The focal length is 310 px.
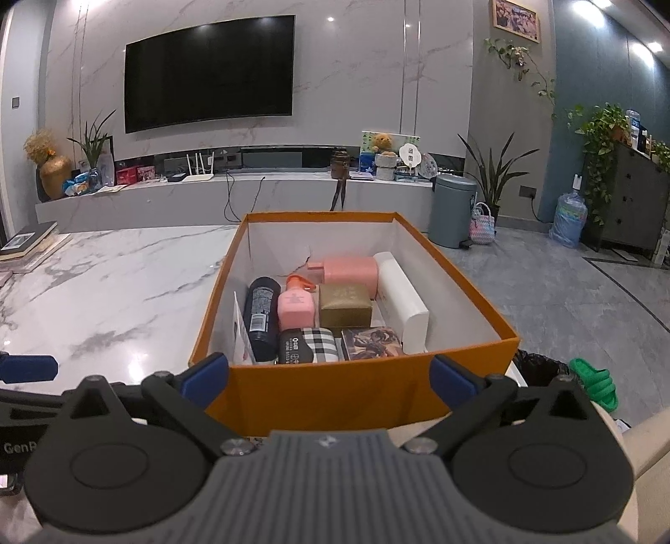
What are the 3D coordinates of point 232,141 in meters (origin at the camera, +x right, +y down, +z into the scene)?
(-0.649, -0.915, 1.848)

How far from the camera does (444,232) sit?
5.705 ft

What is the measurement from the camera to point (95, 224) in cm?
179.7

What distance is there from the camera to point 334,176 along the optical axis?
1.820m

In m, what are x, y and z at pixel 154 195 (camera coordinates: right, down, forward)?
(-1.144, -0.556, 1.746)

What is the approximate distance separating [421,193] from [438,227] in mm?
242

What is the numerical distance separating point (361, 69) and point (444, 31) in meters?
0.684

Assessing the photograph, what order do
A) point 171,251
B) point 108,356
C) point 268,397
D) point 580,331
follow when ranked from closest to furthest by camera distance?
point 268,397, point 108,356, point 171,251, point 580,331

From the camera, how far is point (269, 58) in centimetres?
152.0

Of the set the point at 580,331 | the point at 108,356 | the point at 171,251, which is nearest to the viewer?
the point at 108,356

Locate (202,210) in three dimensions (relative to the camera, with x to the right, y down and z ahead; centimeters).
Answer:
(-80.2, -44.0, 181.5)

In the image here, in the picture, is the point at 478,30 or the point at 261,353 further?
the point at 478,30

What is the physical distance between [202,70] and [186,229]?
155.6 centimetres

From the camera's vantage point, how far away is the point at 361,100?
5.757 feet

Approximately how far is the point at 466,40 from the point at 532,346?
6.537 ft

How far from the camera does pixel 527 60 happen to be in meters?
1.595

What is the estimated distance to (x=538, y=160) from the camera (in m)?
1.941

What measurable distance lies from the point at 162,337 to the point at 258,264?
174mm

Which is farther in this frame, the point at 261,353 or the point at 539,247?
the point at 539,247

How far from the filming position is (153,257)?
51.8 cm

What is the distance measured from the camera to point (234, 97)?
1631mm

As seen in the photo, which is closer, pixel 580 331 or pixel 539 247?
pixel 580 331

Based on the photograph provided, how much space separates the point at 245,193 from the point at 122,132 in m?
1.150
